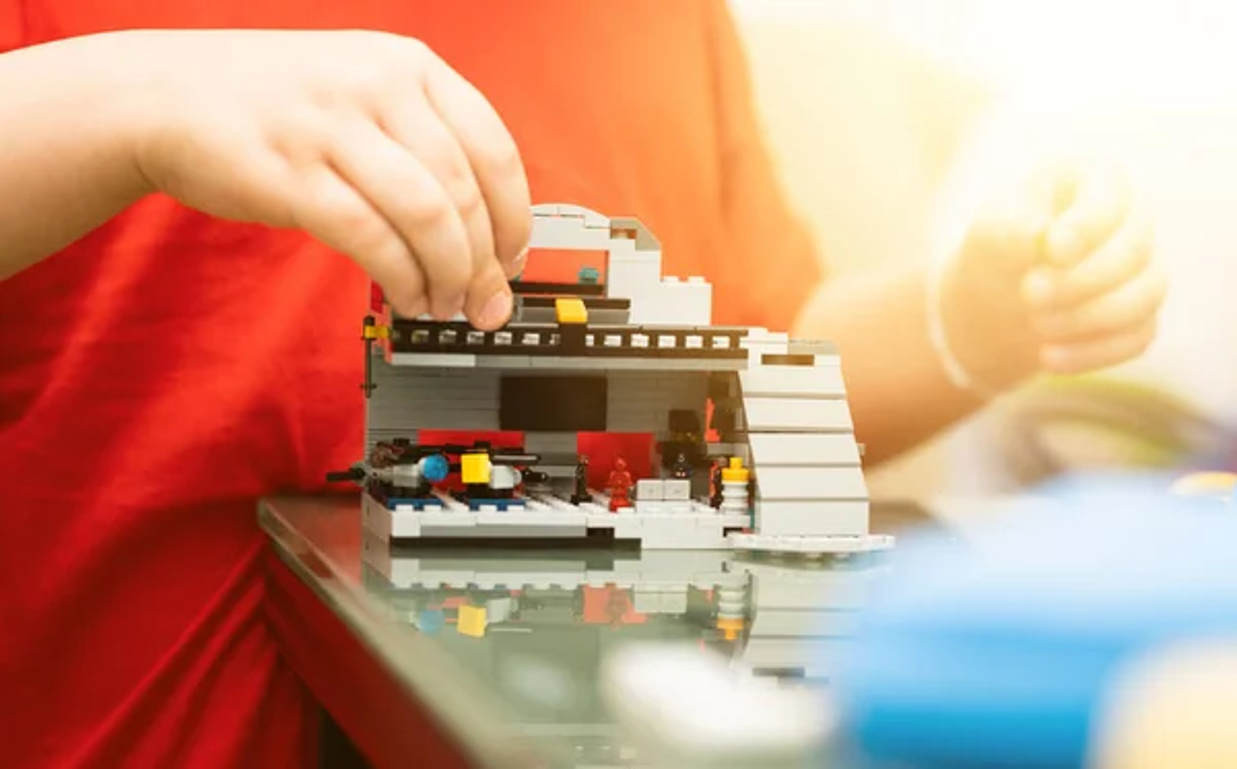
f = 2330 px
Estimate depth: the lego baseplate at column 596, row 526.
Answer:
29.3 inches.
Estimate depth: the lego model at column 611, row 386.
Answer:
31.5 inches.
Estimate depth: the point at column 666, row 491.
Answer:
30.1 inches.
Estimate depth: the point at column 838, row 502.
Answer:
29.0 inches.
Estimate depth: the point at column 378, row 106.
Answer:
24.4 inches.
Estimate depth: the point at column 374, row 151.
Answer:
23.9 inches.
